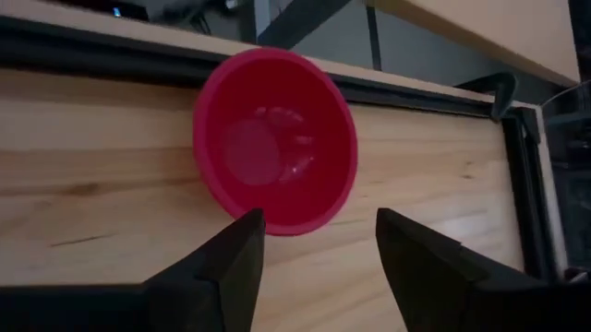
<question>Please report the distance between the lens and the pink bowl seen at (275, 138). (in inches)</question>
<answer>9.8 in</answer>
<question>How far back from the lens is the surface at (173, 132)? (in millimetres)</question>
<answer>209 mm</answer>
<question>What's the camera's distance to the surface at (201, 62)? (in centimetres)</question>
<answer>21.6 cm</answer>
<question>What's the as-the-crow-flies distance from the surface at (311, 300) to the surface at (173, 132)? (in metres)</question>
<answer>0.177 m</answer>
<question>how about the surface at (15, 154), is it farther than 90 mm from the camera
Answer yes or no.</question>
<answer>Yes</answer>
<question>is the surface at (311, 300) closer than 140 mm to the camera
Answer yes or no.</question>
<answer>No</answer>
